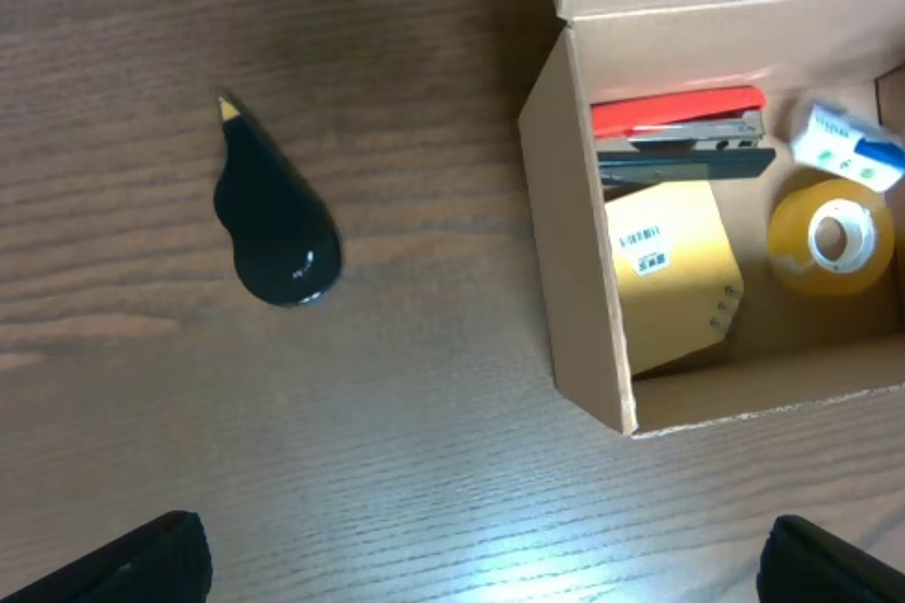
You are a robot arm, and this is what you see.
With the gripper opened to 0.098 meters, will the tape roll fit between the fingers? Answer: yes
